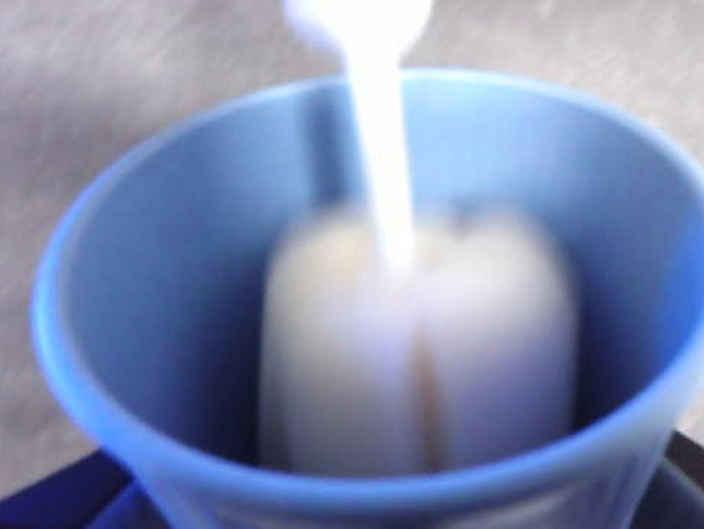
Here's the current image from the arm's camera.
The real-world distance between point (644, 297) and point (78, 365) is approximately 2.8 in.
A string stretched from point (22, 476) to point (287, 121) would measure 5.3 in.
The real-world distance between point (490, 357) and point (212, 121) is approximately 2.2 in.
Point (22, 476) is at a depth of 7.3 in.
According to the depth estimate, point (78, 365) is 2.5 in from the camera.
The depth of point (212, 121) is 3.9 in.
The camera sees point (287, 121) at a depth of 4.2 in.
